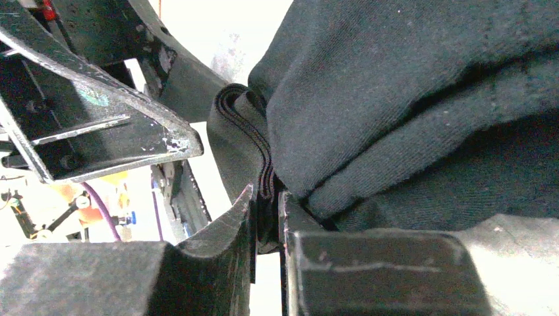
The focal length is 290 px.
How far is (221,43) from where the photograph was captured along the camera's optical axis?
8.72 inches

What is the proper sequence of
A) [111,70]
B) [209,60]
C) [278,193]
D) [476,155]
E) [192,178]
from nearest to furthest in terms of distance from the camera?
[476,155]
[278,193]
[111,70]
[209,60]
[192,178]

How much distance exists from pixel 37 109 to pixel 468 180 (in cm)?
17.9

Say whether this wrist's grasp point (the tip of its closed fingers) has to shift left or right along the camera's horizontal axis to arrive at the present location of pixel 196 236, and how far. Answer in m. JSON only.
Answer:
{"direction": "left", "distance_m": 0.020}

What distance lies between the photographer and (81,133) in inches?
5.42

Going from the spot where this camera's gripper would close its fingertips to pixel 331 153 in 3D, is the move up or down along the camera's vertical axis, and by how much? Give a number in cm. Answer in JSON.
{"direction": "up", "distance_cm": 2.0}

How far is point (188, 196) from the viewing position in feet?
1.056

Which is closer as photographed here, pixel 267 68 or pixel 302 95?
pixel 302 95

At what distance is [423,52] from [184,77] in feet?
0.517

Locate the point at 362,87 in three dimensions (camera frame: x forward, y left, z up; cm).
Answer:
(9.1, -2.5, 2.2)

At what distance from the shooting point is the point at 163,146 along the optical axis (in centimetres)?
13.9

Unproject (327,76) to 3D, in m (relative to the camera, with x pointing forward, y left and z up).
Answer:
(0.106, -0.016, 0.030)

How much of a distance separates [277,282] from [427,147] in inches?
5.49

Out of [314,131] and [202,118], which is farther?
[202,118]

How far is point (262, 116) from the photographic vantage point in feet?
0.490

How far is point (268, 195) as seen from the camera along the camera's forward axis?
0.453 feet

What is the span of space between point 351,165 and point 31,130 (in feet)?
0.483

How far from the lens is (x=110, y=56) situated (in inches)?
7.13

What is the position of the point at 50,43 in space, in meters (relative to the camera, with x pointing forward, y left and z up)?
(0.125, 0.104, 0.050)

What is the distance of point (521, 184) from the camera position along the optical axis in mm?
69

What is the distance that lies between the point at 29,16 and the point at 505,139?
0.606ft

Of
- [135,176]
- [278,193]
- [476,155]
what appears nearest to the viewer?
[476,155]

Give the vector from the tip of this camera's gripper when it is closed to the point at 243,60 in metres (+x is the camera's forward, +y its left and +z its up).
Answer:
(0.046, 0.022, 0.084)

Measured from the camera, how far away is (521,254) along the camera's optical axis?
0.075 m

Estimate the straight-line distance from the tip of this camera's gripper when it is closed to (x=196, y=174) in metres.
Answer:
0.168

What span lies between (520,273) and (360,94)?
0.066 meters

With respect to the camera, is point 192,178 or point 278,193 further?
point 192,178
